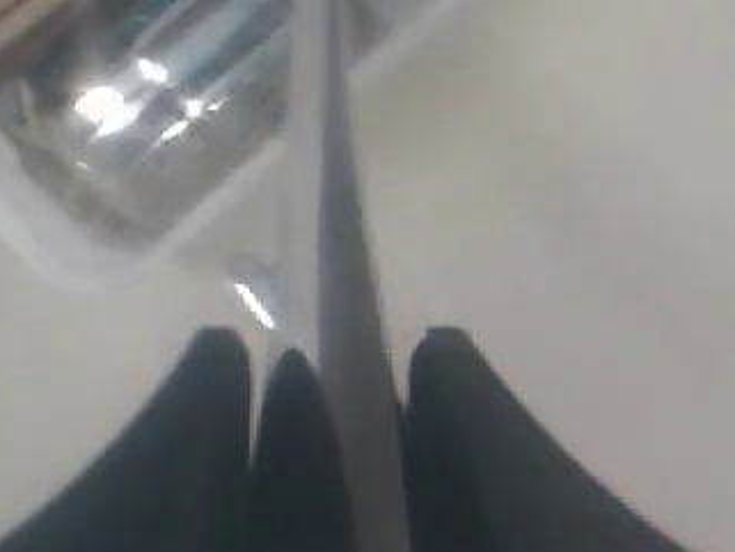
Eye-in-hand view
Q: What distance is the spot at (159, 324) from the camera at?
A: Close to 345 mm.
Q: Need depth of the spot at (170, 145) from the camera.
A: Estimated at 279 mm.
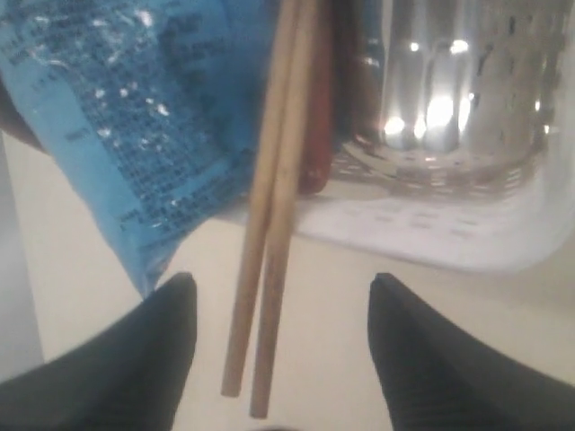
Q: What distance is the spot at (454, 260) from the camera at?
A: Close to 97 mm.
Q: Need depth of the spot at (35, 171) from the camera.
A: Estimated at 385 mm.
